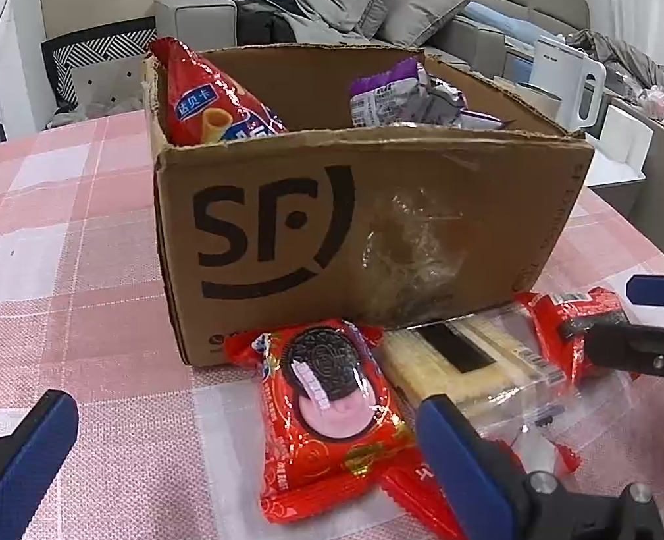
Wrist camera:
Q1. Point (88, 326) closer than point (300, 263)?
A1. no

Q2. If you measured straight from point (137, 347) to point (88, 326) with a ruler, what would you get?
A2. roughly 3.3cm

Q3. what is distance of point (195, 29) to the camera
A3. roughly 99.4cm

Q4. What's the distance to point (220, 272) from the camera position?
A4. roughly 13.7cm

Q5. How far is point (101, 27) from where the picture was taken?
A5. roughly 142.6cm

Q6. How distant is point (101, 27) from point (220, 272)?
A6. roughly 199.8cm

